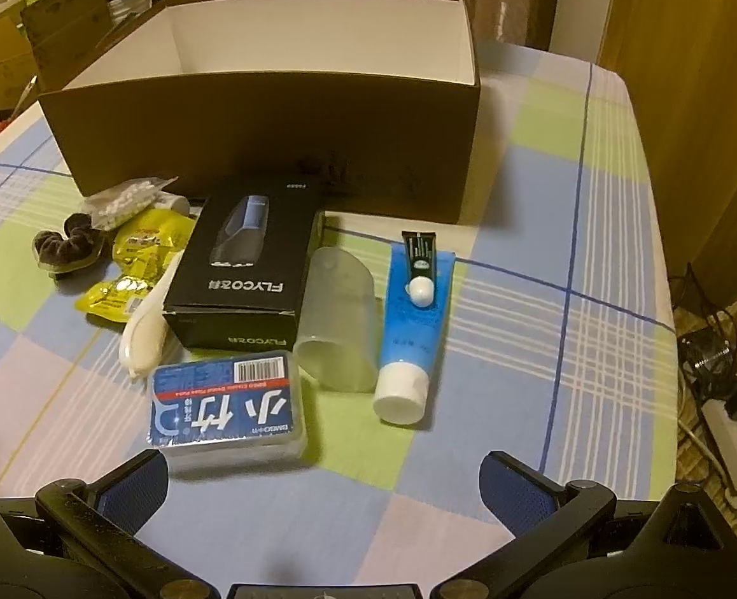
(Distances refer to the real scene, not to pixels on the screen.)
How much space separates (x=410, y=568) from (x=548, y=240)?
25.8 cm

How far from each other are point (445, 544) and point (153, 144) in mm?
340

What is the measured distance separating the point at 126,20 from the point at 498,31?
1.207 m

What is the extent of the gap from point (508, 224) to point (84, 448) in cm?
33.9

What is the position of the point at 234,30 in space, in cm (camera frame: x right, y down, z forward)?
(-14.7, -31.7, 47.5)

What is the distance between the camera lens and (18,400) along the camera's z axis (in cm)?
25.6

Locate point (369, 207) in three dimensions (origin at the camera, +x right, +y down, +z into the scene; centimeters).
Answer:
(0.1, -7.0, 35.8)

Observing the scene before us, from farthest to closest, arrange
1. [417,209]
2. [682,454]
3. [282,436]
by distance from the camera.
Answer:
1. [682,454]
2. [417,209]
3. [282,436]

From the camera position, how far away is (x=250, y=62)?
508 mm

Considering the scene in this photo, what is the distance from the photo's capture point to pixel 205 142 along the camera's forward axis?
325 mm

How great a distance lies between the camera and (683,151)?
24.12 inches

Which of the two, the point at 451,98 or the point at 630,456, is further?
the point at 451,98

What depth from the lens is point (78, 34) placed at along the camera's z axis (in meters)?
1.068

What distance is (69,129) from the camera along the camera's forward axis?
321 mm

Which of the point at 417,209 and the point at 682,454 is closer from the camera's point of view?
the point at 417,209

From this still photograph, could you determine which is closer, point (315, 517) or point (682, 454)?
point (315, 517)

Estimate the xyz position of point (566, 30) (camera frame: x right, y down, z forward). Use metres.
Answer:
(0.481, -0.642, 0.931)

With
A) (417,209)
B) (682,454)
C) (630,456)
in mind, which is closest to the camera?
(630,456)

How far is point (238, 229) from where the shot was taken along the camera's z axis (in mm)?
293

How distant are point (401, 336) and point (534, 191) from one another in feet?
0.682

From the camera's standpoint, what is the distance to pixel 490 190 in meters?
0.385

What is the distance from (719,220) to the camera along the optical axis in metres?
0.669

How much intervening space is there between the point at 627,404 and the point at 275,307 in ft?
0.735
